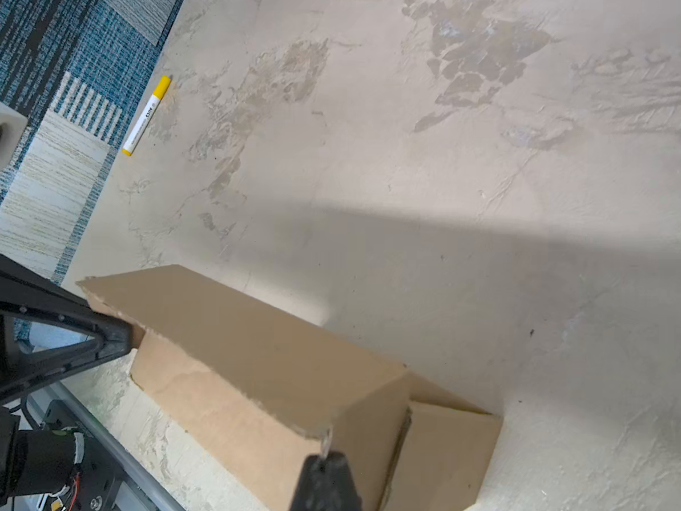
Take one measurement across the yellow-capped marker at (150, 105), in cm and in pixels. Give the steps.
True size ≈ 14.1 cm
Opposite edges: (124, 153), (167, 76)
Size in pixels = √((167 - 124)² + (153 - 76)²) = 88 px
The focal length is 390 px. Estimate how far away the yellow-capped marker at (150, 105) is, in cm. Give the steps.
Depth = focal length · true size / size in pixels = 390 · 14.1 / 88 = 62.5 cm
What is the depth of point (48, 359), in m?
0.197
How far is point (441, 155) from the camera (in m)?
0.322
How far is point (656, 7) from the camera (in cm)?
26.5
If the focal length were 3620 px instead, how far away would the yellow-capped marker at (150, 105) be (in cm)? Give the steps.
Depth = focal length · true size / size in pixels = 3620 · 14.1 / 88 = 580.0 cm
